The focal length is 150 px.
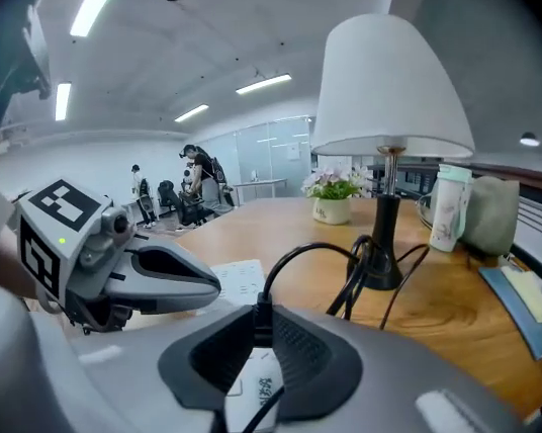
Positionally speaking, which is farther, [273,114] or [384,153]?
[273,114]

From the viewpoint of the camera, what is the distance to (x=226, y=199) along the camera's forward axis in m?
2.541

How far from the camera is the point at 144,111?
318.3 cm

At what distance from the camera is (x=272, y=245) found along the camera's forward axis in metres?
0.360

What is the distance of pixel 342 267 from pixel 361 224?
25.7 centimetres

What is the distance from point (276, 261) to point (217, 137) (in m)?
4.954

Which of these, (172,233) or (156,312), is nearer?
(156,312)

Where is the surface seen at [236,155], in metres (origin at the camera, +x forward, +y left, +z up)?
(4.204, 0.983, 1.766)

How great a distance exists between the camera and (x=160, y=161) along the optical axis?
13.304 feet

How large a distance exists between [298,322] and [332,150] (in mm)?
237

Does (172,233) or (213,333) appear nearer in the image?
(213,333)

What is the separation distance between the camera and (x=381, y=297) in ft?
0.562

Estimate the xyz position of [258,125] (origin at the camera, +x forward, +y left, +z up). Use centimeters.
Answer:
(387.2, 32.2, 246.6)

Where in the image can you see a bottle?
(452, 208)

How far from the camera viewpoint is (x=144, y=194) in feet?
10.998

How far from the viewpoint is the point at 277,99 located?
3546 millimetres

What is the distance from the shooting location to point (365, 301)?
0.171m

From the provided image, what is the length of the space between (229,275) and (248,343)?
13.8 centimetres
